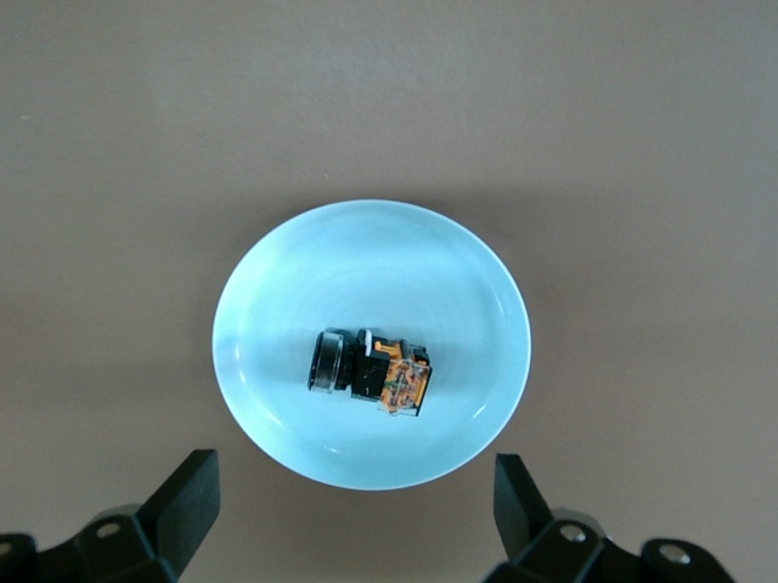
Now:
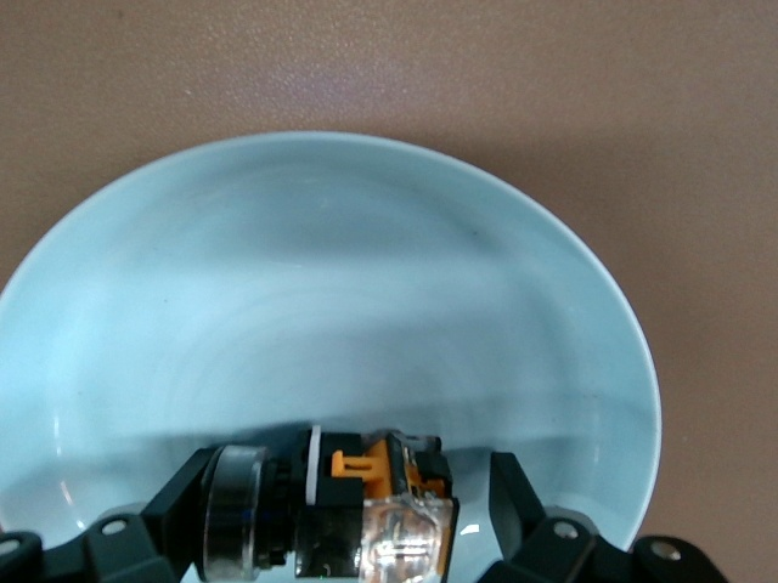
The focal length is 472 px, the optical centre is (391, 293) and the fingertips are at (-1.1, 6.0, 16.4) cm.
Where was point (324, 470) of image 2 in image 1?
[372, 346]
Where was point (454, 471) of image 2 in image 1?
[431, 359]
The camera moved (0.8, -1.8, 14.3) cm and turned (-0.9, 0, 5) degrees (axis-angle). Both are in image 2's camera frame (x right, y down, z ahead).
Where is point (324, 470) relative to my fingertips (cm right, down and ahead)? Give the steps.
Same point in image 1: (372, 346)
Lens distortion: small
Corrected for the turn = (372, 346) rotated by (0.9, 0, -5) degrees = (376, 340)
Disparity in y = 340 - 470 = -130 px
Pixels from centre = 340 - 293 = 47 px
Depth = (focal length * move down - pixels from centre * move ahead) / disparity = (472 * (-1.8) - 47 * 14.3) / (-130) = (-849.6 - 672.1) / (-130) = -1521.7 / (-130) = 11.7 cm
Right of the camera = (x - centre x) * depth / focal length = (324 - 391) * 11.7 / 472 = -1.7 cm
Down from the camera = (y - centre y) * depth / focal length = (470 - 293) * 11.7 / 472 = 4.4 cm
From the fingertips = (right, down, depth) - fingertips = (-1.7, 4.4, 11.7) - (-1.1, 6.0, 16.4) = (-0.6, -1.6, -4.7) cm
If I closed now, would that point be between the fingertips? no
